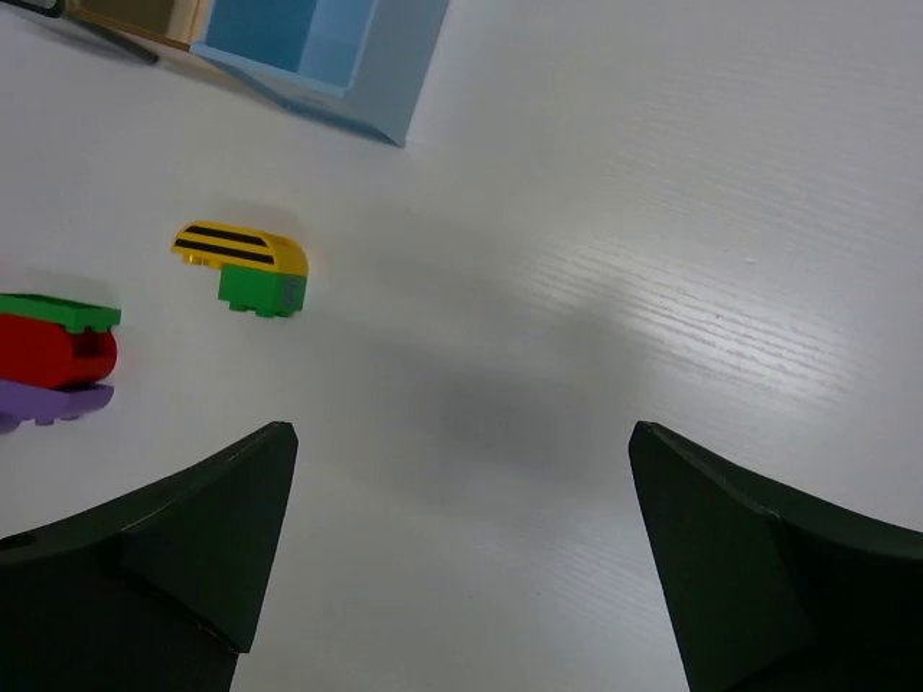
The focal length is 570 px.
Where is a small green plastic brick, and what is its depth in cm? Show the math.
Position in the image: (270, 294)
Opposite edges: (219, 286), (303, 299)
Apparent span = √((303 − 219)² + (299 − 286)²) = 85 px
True span ≈ 4.2 cm
Distance = focal length × true span / apparent span = 570 × 4.2 / 85 = 28.2 cm
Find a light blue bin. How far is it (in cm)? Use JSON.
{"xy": [341, 61], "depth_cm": 29.6}
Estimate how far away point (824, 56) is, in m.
0.25
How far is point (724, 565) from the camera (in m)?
0.10
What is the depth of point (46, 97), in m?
0.34
